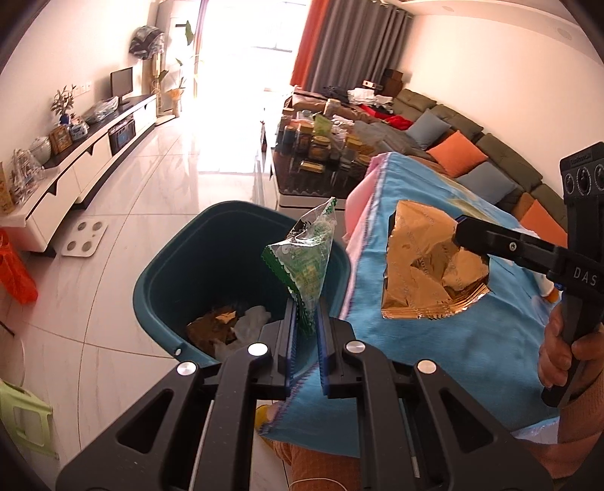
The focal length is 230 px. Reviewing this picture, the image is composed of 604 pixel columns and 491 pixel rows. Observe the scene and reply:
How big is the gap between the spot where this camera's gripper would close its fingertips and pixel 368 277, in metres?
0.091

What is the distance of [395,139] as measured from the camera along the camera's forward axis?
6.255 feet

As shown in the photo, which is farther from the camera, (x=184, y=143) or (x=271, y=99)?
(x=271, y=99)

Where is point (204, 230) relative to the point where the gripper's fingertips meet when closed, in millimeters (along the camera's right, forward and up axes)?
(-130, 147, 51)

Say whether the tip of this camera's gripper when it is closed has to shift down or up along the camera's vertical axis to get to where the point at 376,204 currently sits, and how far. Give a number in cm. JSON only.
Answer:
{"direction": "up", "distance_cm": 8.4}

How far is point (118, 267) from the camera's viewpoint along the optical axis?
2.901 ft

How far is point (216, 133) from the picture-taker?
7.237 feet

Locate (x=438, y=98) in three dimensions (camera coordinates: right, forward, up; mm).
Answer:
(1646, 2143, 1801)

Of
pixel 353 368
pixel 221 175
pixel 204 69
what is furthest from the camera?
pixel 204 69

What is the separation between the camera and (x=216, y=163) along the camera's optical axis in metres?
1.756

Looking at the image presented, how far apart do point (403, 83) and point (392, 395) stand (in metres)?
3.903

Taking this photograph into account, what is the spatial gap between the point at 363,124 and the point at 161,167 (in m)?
1.557

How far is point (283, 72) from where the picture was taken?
2978 millimetres

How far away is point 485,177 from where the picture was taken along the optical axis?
1.371 m

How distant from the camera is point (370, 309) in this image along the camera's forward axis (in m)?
0.177

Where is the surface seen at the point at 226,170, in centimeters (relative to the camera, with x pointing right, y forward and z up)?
(-63.8, 170.9, 57.9)

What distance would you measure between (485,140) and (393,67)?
2.296 m

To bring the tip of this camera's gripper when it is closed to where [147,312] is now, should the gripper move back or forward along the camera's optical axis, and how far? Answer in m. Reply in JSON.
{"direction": "forward", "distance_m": 0.058}

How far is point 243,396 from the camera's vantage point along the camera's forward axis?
53 millimetres

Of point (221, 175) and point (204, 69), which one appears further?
point (204, 69)

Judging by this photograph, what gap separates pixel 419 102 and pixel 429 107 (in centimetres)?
19.4

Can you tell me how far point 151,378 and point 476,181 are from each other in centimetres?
229.5

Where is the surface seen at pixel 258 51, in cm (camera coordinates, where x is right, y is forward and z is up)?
(-75.4, 262.8, 296.5)

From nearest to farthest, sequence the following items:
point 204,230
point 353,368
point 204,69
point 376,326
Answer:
point 353,368 < point 376,326 < point 204,230 < point 204,69

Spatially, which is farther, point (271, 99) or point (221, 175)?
point (271, 99)

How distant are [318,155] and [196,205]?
82.4 cm

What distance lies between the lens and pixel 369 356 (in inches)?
2.83
